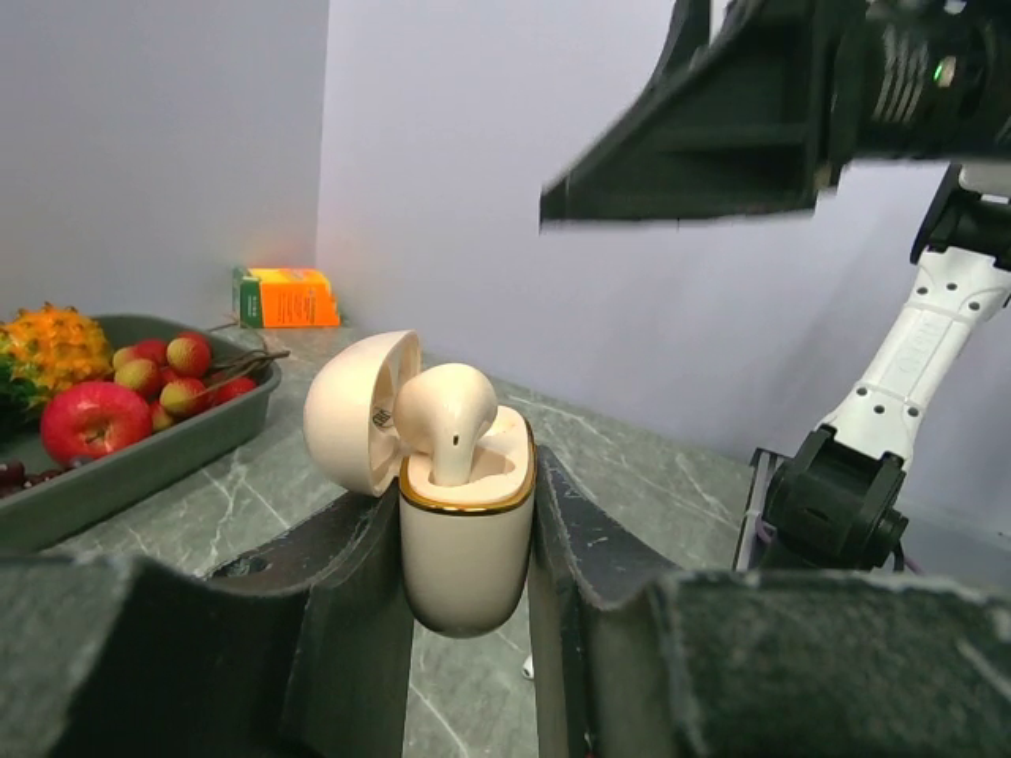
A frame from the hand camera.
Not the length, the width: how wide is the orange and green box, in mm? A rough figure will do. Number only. 83
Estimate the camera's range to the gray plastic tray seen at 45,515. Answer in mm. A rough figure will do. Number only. 417
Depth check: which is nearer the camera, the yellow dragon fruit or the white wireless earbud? white wireless earbud
